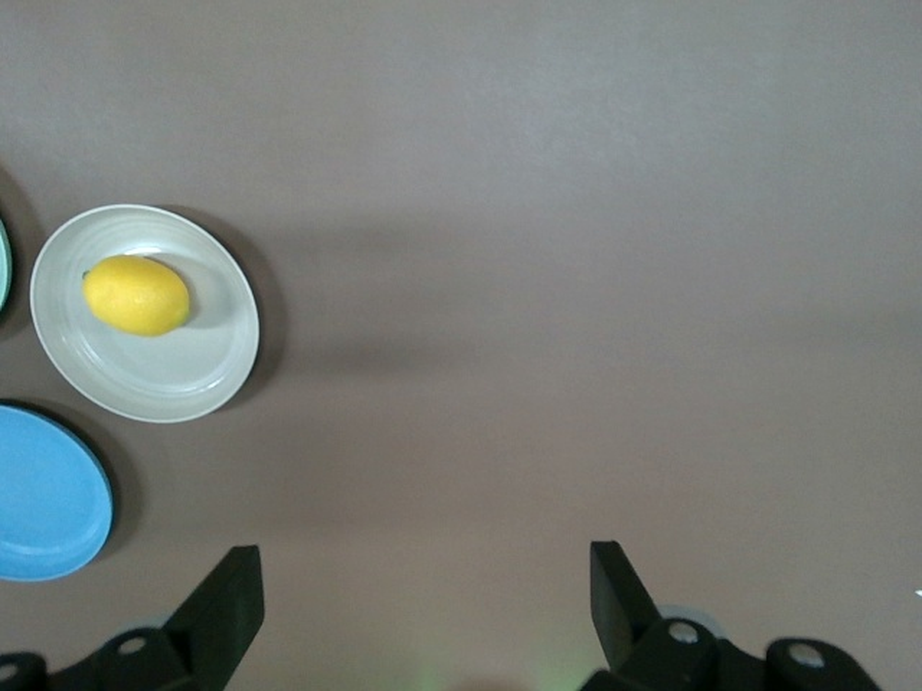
approach-axis distance from the jaw tips to the lemon: 11 inches
gripper lateral delta to the lemon: 10 inches to the left
Fingers up or down in cam image for the lemon: Up
